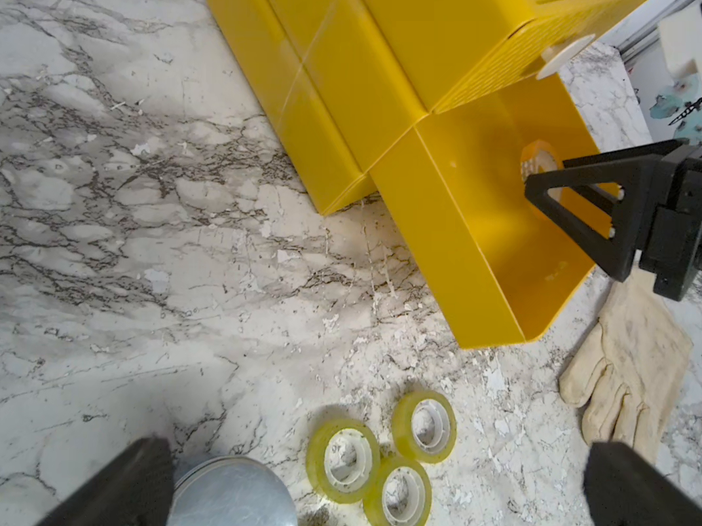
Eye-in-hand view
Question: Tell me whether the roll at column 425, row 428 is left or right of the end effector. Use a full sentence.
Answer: From the hand's current position, the roll at column 425, row 428 is to the right.

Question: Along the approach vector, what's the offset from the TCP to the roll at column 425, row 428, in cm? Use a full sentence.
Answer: Looking down the gripper's axis, the fingertips are behind the roll at column 425, row 428 by 17.6 centimetres.

